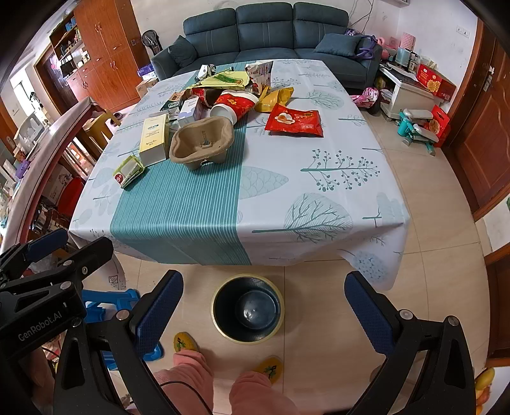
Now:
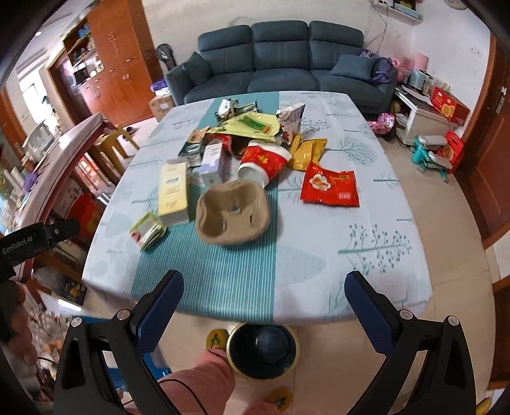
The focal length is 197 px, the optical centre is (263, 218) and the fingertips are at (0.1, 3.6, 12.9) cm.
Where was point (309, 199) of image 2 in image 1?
[274, 130]
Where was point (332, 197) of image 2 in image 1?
[296, 128]
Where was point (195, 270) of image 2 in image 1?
[167, 195]
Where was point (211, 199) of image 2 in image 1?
[185, 135]
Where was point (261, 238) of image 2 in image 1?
[227, 161]
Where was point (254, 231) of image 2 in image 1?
[219, 148]
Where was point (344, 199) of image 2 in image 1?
[307, 129]
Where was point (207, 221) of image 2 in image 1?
[179, 148]
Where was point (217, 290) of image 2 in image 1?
[185, 208]
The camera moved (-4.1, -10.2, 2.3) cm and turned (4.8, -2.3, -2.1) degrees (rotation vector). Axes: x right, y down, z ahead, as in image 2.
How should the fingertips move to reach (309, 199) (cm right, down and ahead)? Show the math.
Same point in image 1: (274, 130)
Lens distortion: too large to triangulate
Depth ≈ 32.9 cm
Right of the camera ≈ 8.0 cm
Down from the camera ≈ -3.1 cm
Offset = (right, down, depth) - fingertips = (8.0, -3.1, 32.9) - (0.1, 3.6, 12.9) = (7.9, -6.7, 20.0) cm
If I closed now, would that point be between the fingertips? no
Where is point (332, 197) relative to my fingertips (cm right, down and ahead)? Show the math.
Same point in image 1: (296, 128)
Lens distortion: too large to triangulate
Depth ≈ 32.9 cm
Right of the camera ≈ 12.3 cm
Down from the camera ≈ -3.6 cm
Offset = (right, down, depth) - fingertips = (12.3, -3.6, 32.9) - (0.1, 3.6, 12.9) = (12.2, -7.2, 20.0) cm
If I closed now, would that point be between the fingertips? no
